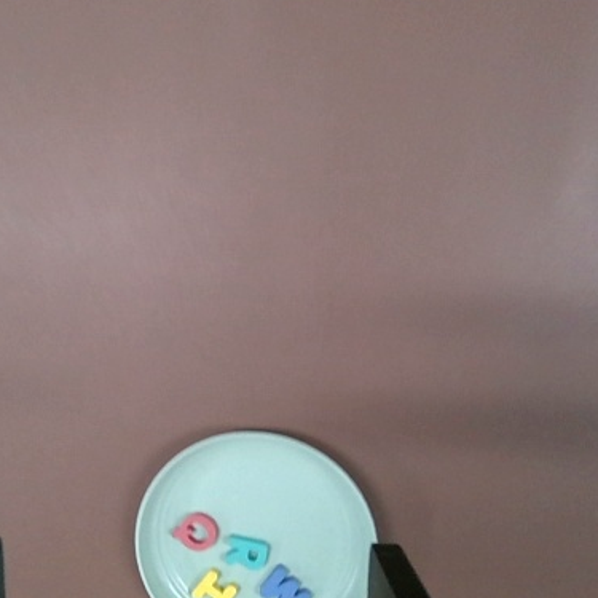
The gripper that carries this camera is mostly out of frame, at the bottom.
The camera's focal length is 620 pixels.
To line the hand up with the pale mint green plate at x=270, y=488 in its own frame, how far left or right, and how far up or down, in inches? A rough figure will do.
2 to the right; 4 down

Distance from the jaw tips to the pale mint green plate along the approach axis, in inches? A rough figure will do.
14

